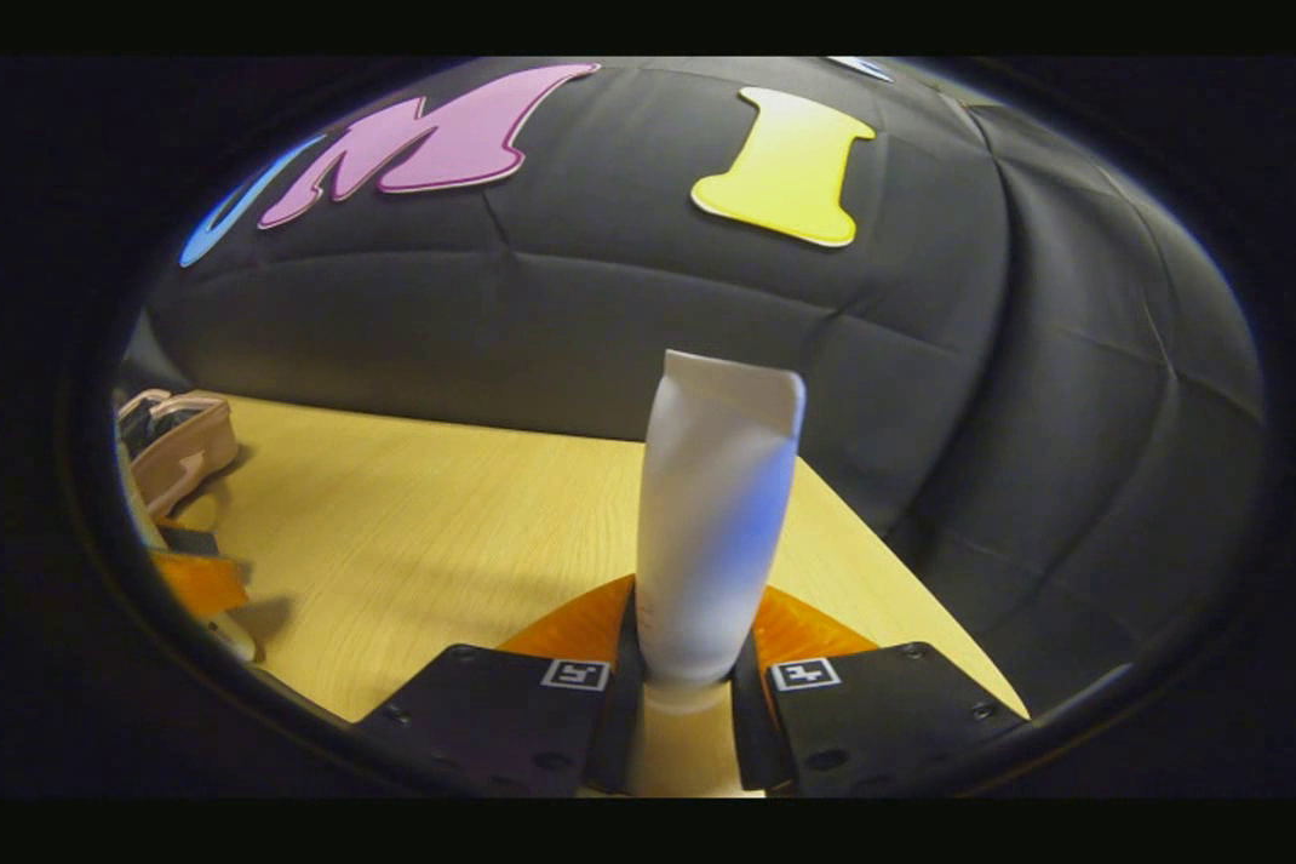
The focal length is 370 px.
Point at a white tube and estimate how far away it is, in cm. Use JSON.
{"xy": [734, 492], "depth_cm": 6.8}
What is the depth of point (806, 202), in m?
0.283
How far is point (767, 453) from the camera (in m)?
0.066
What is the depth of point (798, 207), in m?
0.288
